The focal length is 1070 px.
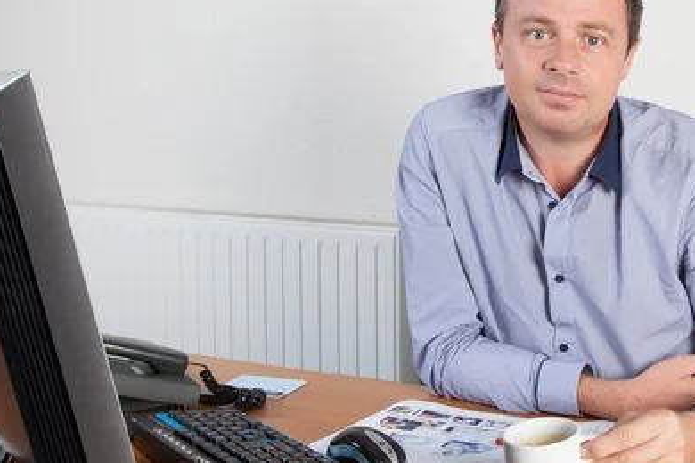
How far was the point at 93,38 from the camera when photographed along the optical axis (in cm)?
324

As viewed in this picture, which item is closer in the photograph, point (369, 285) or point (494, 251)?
point (494, 251)

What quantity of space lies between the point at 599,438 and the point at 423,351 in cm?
65

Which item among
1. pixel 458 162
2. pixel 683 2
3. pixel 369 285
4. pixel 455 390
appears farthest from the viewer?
pixel 369 285

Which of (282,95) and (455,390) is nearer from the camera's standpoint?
(455,390)

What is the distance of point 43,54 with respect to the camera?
3.35 metres

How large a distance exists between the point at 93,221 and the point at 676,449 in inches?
93.6

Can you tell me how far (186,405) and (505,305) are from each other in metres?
0.60

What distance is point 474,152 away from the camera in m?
1.82

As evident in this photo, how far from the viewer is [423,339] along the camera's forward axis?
1.69 m

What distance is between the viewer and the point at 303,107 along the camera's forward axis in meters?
2.85

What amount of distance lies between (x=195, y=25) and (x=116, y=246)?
0.68 m

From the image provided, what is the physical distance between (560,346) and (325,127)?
1235 mm

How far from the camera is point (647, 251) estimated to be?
5.50 ft

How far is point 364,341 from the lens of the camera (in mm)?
2765

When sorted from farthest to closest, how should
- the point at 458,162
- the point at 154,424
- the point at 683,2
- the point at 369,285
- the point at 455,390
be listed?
the point at 369,285 → the point at 683,2 → the point at 458,162 → the point at 455,390 → the point at 154,424

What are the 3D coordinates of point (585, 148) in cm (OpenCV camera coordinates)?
(39, -14, 174)

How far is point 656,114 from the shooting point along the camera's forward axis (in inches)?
68.8

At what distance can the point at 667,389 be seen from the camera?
1.42m

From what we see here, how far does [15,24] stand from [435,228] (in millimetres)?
2114

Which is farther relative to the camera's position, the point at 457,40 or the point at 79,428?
the point at 457,40

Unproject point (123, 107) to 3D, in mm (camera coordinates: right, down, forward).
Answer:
(-668, -370, 3203)

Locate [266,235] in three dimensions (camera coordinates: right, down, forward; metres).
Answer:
(-0.22, 0.01, 2.87)
